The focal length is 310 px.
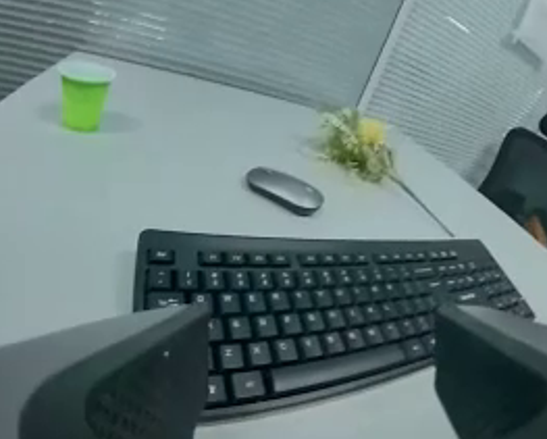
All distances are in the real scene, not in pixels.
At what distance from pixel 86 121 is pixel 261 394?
374 mm

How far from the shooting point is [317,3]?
66.9cm

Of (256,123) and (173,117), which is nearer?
(173,117)

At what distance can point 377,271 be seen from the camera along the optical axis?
290 mm

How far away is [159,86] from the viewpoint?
0.591m

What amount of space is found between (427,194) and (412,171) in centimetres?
10.5

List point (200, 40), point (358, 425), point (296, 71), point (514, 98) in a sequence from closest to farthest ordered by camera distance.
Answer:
point (358, 425), point (200, 40), point (296, 71), point (514, 98)

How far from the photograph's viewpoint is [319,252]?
287 millimetres

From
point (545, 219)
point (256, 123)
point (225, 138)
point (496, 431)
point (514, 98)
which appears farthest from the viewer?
point (514, 98)

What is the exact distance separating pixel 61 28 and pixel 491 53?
1.337m

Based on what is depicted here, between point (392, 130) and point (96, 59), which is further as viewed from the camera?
point (392, 130)

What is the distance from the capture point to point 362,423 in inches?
7.89

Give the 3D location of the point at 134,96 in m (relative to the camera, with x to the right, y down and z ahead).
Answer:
(-0.252, -0.207, 0.512)

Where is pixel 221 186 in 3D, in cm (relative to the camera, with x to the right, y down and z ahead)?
(-6.5, -4.0, 38.8)

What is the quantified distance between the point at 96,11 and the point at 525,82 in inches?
60.37

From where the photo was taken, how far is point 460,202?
0.589 metres

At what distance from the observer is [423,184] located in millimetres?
609

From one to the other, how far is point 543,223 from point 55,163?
1.388 m

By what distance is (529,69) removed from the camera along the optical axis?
938mm

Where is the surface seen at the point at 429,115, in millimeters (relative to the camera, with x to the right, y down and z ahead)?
(549, -358, 974)

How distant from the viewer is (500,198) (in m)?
1.055

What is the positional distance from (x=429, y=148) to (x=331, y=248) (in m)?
0.989

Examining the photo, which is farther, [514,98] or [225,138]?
[514,98]
